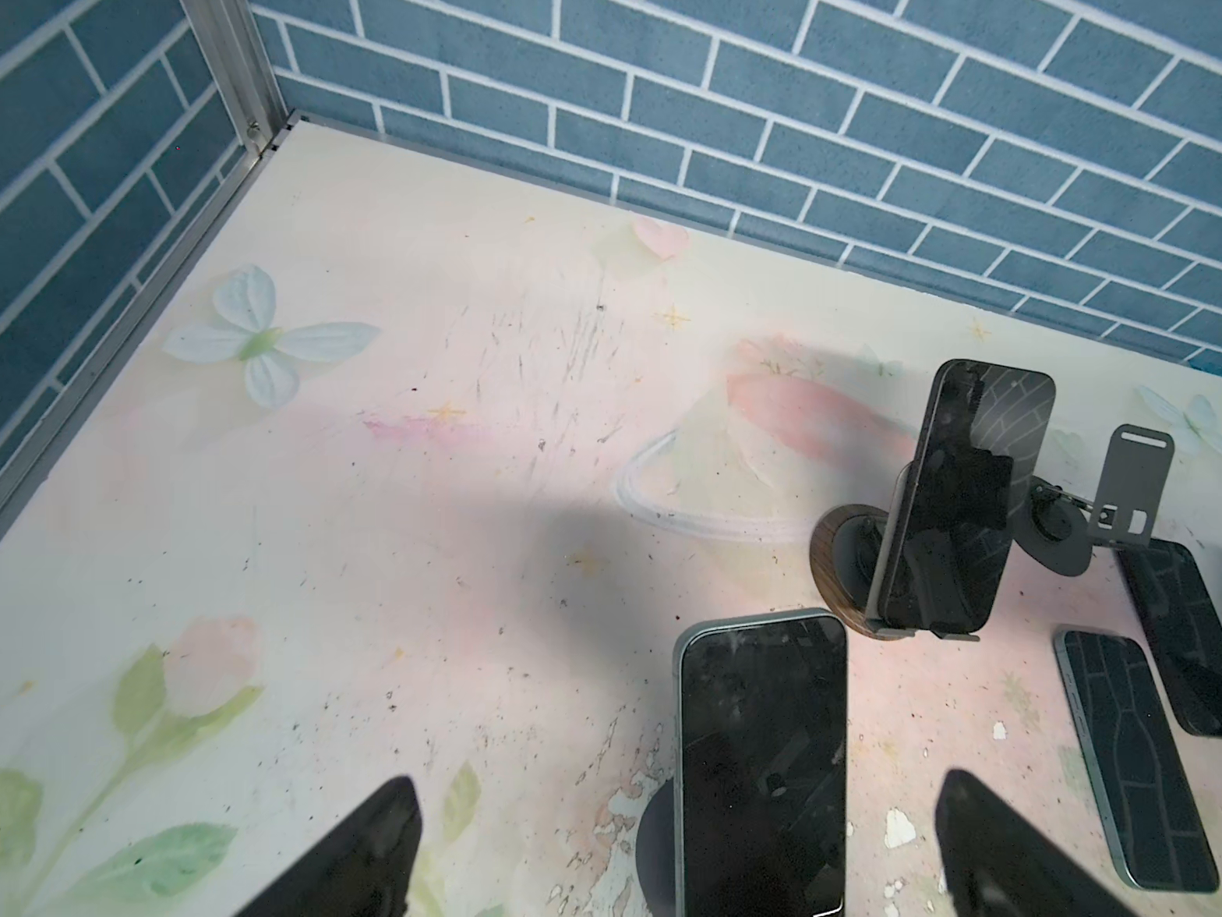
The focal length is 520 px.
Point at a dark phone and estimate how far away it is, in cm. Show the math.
Location: (967, 476)
Opposite edges: (901, 480), (1011, 514)
Size in pixels = √((1011 − 901)² + (514 − 480)²) = 115 px
True size ≈ 6.8 cm
Distance from the camera = focal length × true size ÷ size in pixels = 520 × 6.8 ÷ 115 = 30.7 cm
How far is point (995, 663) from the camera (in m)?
0.368
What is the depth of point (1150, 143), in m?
0.461
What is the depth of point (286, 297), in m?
0.369
